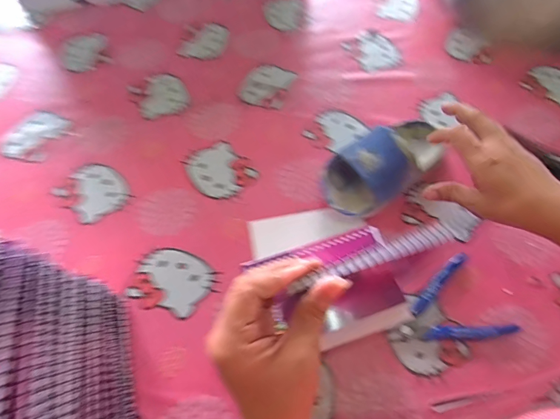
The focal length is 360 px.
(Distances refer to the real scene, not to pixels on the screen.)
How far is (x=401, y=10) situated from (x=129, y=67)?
442 mm

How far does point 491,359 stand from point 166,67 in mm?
550

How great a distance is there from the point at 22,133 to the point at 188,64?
0.24 meters

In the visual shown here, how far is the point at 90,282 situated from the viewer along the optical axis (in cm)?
30.4

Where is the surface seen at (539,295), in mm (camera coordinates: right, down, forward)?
(271, 90, 378)

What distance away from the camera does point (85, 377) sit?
26.5 cm

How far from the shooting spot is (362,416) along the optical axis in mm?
331

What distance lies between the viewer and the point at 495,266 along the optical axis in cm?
39.4

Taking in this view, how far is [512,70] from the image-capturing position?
51.9 cm

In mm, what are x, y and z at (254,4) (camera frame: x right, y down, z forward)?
(-43, -342, 604)

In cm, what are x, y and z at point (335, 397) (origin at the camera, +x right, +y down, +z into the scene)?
(5.2, 17.6, 33.9)

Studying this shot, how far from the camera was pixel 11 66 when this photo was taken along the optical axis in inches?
21.47

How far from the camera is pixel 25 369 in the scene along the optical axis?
206 mm

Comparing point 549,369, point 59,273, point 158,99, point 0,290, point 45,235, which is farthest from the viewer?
point 158,99

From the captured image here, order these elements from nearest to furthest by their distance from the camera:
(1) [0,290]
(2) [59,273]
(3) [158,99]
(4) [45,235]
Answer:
(1) [0,290] → (2) [59,273] → (4) [45,235] → (3) [158,99]

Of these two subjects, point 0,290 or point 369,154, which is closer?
point 0,290

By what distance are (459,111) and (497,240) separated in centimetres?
15.1

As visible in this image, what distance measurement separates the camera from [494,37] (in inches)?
20.78

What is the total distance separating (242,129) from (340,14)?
27.4 centimetres

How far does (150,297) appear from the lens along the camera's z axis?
386 mm

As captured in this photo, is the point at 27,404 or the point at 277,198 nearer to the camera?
the point at 27,404

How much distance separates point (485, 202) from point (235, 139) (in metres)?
0.30

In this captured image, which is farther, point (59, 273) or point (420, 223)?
point (420, 223)
